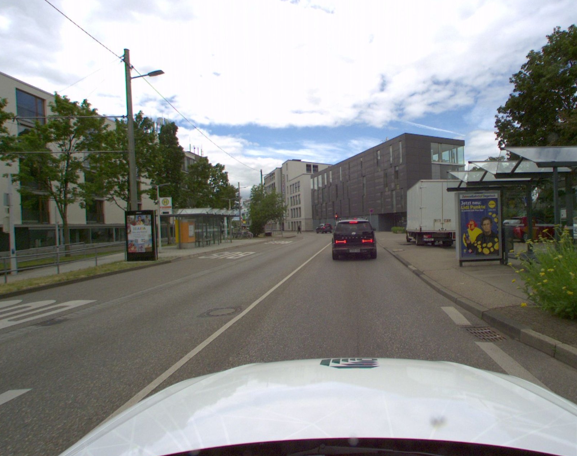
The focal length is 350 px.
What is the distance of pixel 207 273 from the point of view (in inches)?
517

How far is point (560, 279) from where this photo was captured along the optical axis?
14.6 ft

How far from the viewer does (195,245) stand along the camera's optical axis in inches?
1027

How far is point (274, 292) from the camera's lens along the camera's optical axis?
321 inches

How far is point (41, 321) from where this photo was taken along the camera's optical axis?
7.44m

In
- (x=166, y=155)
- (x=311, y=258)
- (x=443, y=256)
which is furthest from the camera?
(x=166, y=155)

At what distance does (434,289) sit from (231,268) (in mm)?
8900

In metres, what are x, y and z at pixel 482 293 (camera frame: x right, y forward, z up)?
(3.74, 6.23, -1.24)

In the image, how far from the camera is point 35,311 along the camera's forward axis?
838 cm

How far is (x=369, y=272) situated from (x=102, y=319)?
678cm

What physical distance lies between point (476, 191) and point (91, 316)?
32.8ft

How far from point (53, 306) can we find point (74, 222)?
30.8 metres

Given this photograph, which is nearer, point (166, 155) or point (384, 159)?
point (166, 155)

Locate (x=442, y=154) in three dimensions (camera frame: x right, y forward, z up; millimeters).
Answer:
(22143, 47310, 10452)

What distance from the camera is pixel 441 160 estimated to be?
47.1m

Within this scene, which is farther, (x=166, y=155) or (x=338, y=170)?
(x=338, y=170)

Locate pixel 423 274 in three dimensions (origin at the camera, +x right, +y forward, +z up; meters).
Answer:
(3.68, 9.06, -1.26)

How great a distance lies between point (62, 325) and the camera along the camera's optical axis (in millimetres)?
6877

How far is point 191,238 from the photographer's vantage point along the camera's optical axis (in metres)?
25.5

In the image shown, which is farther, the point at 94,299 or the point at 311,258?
the point at 311,258

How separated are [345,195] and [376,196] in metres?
11.6

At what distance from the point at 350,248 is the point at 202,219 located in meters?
15.0

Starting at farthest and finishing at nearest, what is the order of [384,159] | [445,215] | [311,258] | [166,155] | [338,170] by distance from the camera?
[338,170], [384,159], [166,155], [445,215], [311,258]
